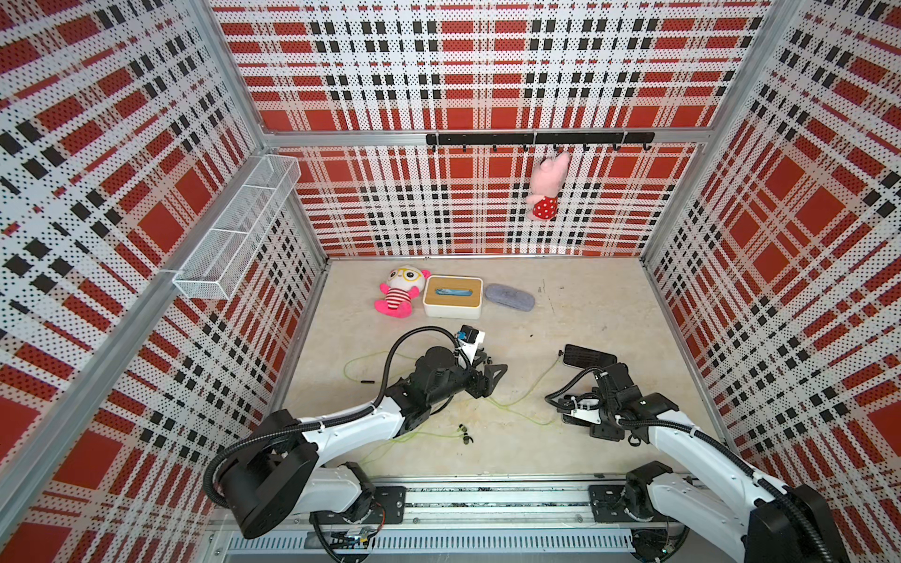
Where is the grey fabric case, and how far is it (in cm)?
(498, 293), 108.9 cm
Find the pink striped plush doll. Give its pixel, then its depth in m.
(405, 283), 1.070 m
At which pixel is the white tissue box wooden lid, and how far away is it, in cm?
(454, 292), 110.0 cm
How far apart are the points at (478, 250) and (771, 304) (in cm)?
84.7
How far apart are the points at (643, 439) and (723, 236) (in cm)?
62.5
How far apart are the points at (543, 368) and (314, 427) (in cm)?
64.7
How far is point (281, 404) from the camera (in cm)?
91.6
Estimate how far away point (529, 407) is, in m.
0.896
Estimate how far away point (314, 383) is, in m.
0.945
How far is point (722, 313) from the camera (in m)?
0.912
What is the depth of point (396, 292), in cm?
106.4
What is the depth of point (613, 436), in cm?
76.1
